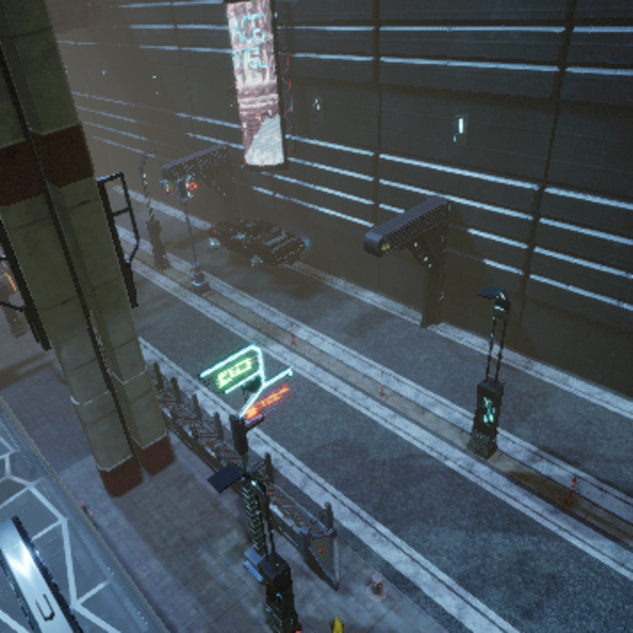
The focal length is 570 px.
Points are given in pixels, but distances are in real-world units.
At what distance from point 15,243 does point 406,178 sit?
13642 millimetres

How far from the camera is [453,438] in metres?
17.4

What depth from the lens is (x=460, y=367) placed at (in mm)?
20160

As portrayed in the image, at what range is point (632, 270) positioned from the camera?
55.2 feet

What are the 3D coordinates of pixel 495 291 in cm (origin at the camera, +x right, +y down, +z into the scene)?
(388, -55, 1350)

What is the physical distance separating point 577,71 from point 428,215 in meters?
5.48

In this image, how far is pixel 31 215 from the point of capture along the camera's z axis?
439 inches

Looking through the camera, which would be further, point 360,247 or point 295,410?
point 360,247

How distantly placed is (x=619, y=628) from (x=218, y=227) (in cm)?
2126

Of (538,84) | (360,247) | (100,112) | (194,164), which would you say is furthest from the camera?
(100,112)

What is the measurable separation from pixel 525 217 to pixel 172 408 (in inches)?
479

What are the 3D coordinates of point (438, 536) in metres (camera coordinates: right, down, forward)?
(2.94, 5.51, 14.71)

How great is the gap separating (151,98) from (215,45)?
7.64 meters

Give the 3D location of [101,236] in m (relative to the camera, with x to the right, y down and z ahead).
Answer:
(-4.98, -1.84, 12.51)

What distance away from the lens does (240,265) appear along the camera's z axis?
27.3 meters

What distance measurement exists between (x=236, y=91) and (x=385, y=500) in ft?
61.4

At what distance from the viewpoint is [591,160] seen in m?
16.4

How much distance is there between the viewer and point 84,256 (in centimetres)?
1236

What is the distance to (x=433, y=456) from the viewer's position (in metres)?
16.9

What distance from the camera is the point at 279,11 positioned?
21317 millimetres

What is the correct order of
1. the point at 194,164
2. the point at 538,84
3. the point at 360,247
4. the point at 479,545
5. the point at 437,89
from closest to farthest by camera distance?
the point at 479,545, the point at 538,84, the point at 437,89, the point at 360,247, the point at 194,164

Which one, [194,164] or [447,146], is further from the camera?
[194,164]
